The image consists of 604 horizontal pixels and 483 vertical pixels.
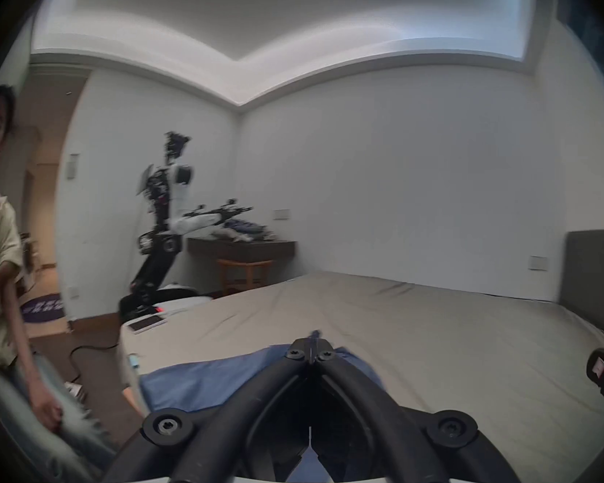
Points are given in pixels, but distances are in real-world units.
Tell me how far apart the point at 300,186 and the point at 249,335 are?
1471 millimetres

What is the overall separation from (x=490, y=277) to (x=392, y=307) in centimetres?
85.8

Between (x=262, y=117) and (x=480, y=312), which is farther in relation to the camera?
(x=262, y=117)

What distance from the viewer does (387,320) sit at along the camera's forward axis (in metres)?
0.751

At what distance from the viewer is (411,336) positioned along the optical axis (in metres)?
0.604

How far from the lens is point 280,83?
1.833 meters

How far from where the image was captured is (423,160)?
125.7 cm

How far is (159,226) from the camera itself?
1186mm

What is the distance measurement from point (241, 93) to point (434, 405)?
9.924ft

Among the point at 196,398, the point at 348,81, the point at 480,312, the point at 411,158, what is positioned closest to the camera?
the point at 196,398

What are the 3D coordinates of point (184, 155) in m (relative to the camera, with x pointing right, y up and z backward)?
(-1.221, 0.902, -1.814)

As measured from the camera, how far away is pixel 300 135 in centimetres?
182.8

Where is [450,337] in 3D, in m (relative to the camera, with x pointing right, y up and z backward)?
(0.525, -0.338, -0.558)

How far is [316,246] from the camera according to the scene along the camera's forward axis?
1.766 m

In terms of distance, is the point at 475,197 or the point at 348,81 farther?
the point at 348,81

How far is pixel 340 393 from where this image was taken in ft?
0.209

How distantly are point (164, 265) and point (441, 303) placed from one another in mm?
1706

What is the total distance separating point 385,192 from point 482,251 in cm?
82.7

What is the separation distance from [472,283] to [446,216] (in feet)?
1.662

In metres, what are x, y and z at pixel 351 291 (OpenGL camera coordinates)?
(0.285, -0.290, -1.159)

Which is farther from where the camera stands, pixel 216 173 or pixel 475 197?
pixel 216 173

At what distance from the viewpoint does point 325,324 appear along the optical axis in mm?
729

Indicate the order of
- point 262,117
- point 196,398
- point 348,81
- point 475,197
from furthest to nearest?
point 262,117 > point 348,81 > point 475,197 > point 196,398
